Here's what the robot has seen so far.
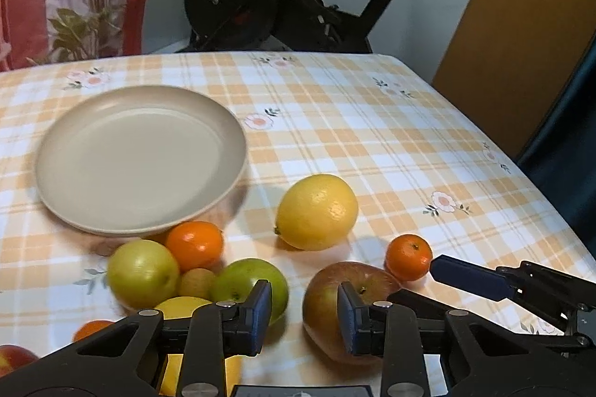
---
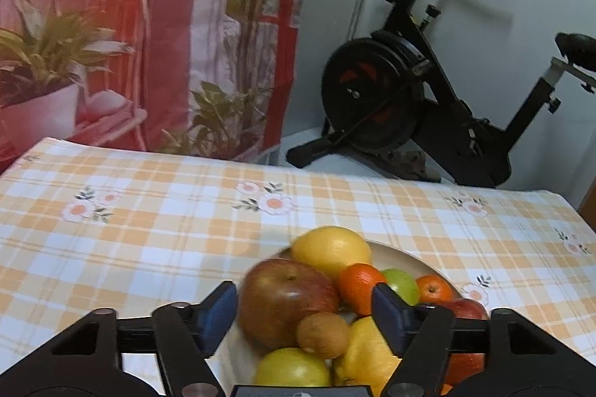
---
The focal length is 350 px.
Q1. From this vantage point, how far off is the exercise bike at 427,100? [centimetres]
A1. Around 119.7 cm

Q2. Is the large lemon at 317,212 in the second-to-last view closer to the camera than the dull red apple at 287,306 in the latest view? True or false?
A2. False

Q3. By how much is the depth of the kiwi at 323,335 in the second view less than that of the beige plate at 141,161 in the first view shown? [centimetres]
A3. 11.1 cm

